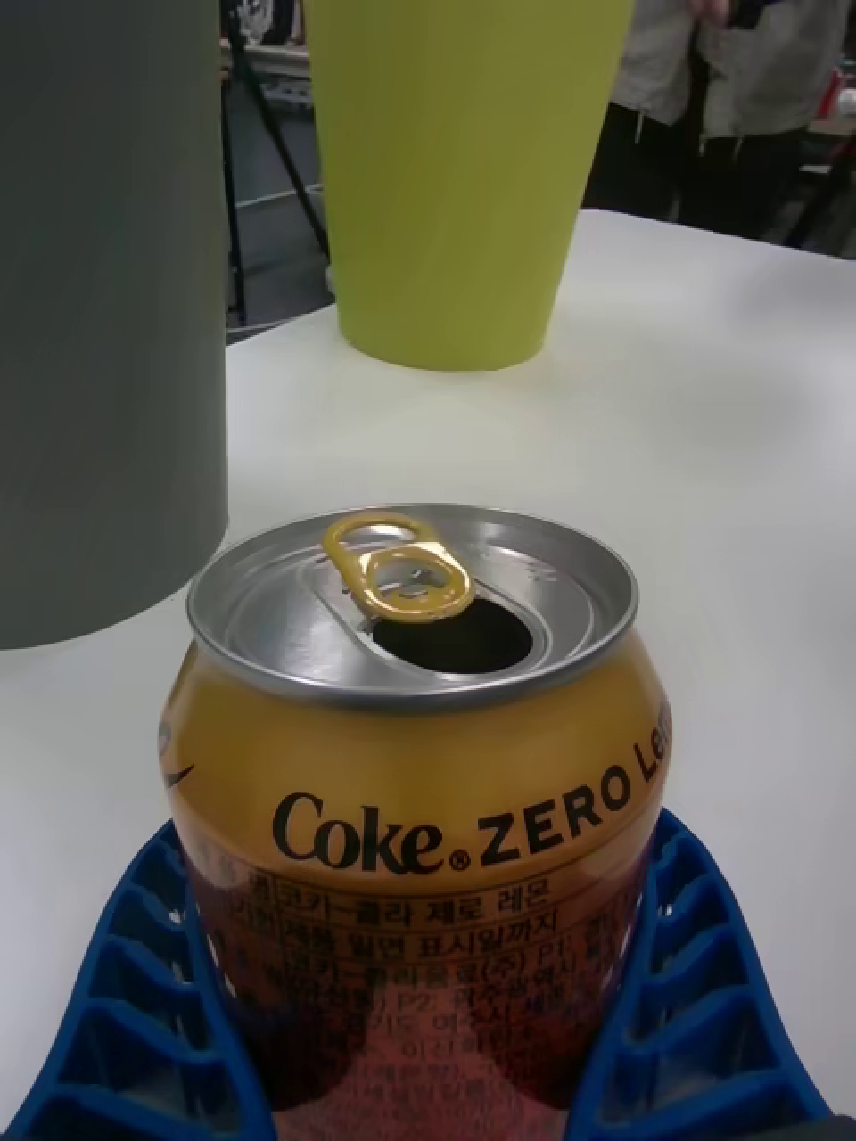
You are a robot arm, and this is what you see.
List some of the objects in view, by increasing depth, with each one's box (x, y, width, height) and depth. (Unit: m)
gray cup: [0, 0, 226, 649]; 0.236 m
yellow-green cup: [309, 0, 322, 371]; 0.385 m

